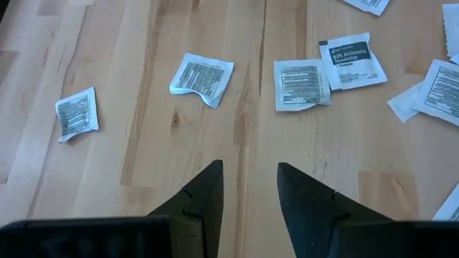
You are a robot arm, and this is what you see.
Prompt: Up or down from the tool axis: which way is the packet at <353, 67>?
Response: up

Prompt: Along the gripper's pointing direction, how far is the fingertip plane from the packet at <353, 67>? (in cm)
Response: 13.1

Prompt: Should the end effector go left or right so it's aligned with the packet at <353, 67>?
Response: right

